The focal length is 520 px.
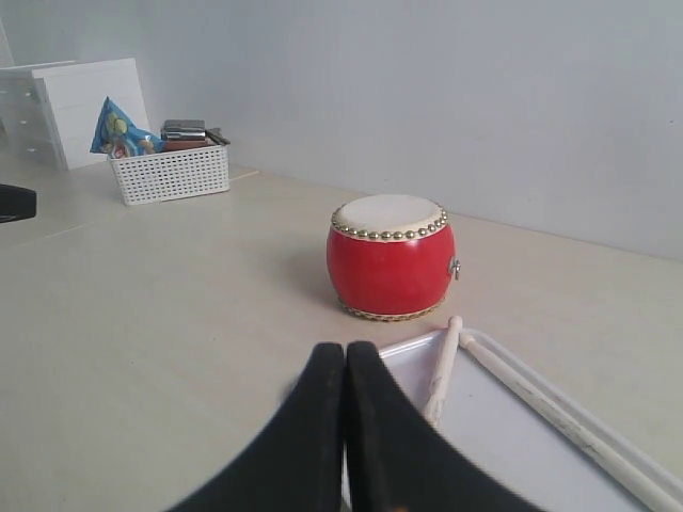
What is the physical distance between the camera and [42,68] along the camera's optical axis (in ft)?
4.319

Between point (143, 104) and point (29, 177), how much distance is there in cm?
34.4

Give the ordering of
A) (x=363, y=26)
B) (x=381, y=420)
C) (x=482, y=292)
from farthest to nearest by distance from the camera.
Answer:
(x=363, y=26) → (x=482, y=292) → (x=381, y=420)

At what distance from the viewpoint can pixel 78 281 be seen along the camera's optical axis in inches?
27.77

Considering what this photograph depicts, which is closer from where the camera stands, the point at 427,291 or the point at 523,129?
the point at 427,291

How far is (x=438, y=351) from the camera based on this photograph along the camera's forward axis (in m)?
0.490

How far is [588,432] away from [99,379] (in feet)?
1.384

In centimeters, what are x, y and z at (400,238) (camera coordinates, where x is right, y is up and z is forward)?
(5.9, -0.3, 51.1)

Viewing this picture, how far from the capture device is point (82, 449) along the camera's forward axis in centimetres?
41.6

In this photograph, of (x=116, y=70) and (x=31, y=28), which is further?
(x=31, y=28)

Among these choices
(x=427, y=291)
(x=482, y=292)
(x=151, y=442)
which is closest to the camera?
(x=151, y=442)

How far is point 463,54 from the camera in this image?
2.396ft

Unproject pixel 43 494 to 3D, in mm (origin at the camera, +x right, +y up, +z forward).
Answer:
(-211, -185, 377)

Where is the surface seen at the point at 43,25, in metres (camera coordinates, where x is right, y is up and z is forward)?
(-0.962, 0.682, 1.721)

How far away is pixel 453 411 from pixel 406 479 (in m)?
0.379

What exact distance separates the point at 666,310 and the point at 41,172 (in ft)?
4.444

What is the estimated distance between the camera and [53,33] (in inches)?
66.36

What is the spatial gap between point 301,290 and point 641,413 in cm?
36.6

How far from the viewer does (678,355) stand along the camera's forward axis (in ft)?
1.546

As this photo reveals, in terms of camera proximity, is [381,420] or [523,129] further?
[523,129]

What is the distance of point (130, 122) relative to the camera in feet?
3.216

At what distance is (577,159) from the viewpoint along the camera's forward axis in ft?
2.198

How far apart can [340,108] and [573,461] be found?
0.698 metres
